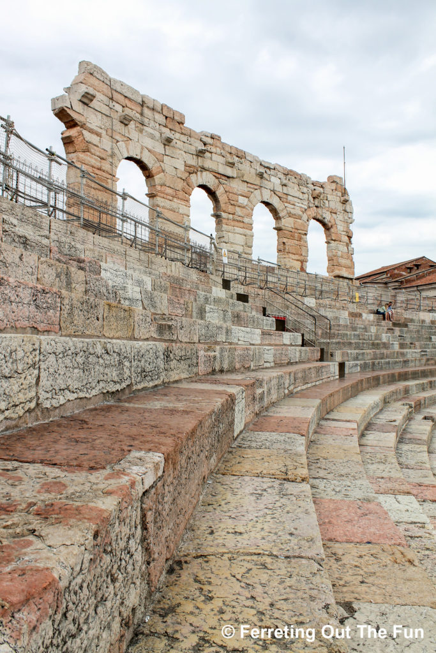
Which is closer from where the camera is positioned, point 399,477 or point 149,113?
point 399,477

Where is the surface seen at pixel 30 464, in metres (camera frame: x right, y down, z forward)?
(-0.65, 0.48, 1.46)

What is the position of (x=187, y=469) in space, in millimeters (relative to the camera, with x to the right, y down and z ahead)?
(-142, 663, 1948)

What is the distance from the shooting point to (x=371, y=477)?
3.63m

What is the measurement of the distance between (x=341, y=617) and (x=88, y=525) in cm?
113

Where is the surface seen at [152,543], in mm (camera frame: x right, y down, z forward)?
(-224, 747, 1448)

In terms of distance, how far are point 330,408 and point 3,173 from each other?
18.1ft

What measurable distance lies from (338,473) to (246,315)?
4959mm

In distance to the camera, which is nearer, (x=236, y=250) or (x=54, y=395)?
(x=54, y=395)

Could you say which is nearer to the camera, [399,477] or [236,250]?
[399,477]

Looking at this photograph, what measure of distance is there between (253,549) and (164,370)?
6.22 feet

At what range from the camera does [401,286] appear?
33625 millimetres

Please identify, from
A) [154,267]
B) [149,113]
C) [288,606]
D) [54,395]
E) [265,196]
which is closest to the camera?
[288,606]

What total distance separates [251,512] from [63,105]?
1237 centimetres

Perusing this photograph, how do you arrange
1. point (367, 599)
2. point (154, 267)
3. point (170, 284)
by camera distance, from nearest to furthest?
1. point (367, 599)
2. point (170, 284)
3. point (154, 267)

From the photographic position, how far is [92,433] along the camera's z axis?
6.12ft

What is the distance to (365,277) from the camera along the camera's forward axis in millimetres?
40469

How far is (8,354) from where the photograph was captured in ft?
5.73

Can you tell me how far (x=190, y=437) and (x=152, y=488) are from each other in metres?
0.53

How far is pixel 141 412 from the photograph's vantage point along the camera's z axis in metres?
2.35

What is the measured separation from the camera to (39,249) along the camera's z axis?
4523 mm

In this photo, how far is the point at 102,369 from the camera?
2496 millimetres

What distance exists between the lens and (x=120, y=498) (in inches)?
47.8
